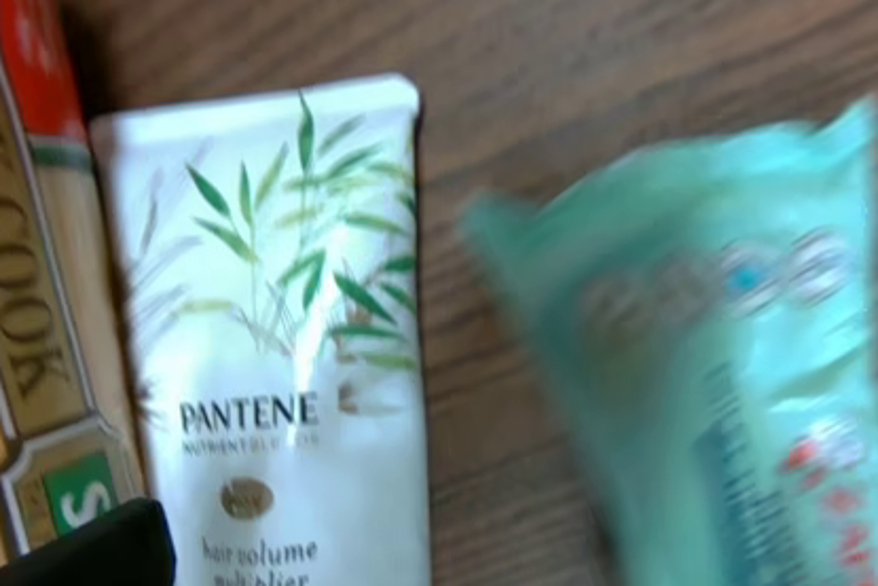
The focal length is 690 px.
How far are the gripper fingertips from the package at pixel (257, 182)? Answer: 9.4 cm.
Find the gripper displacement, left-right and up-down in the camera view, that aligns it with the teal packet at pixel (684, 282). Answer: Right by 3.4 cm, then up by 1.4 cm.
Ignoring left-right and up-down, how far ahead of the fingers along the approach axis is the teal packet at pixel (684, 282)? Answer: 5.6 cm.
